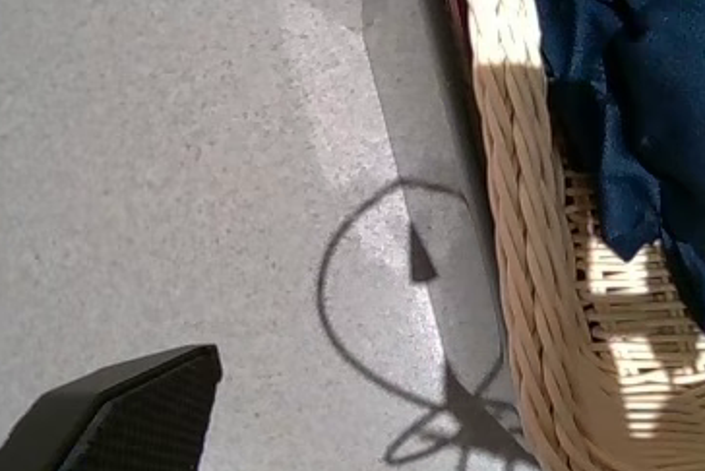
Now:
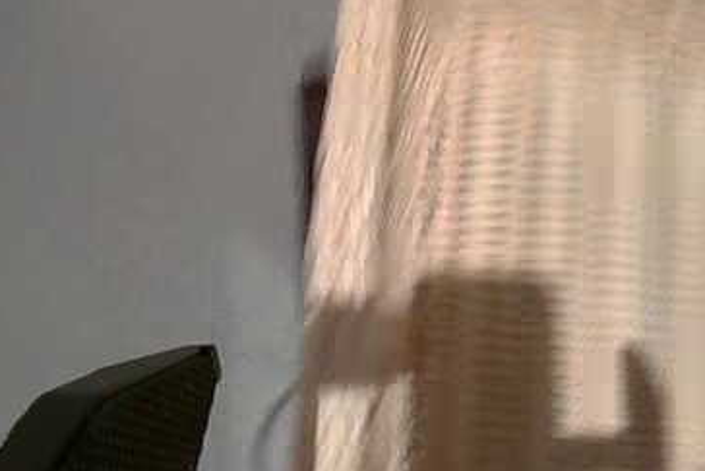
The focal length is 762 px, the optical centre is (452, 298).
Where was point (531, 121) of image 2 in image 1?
out of view
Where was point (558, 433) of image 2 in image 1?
out of view
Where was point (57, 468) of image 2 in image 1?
on the gripper
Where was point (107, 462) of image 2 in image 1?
on the gripper
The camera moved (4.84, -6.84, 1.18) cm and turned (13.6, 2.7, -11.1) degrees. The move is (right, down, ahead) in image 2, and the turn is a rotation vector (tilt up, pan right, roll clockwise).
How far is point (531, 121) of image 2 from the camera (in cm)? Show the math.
In image 1: out of view, so can't triangulate
Depth: about 26.6 cm
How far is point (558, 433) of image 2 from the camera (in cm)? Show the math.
In image 1: out of view, so can't triangulate
Depth: about 25.0 cm
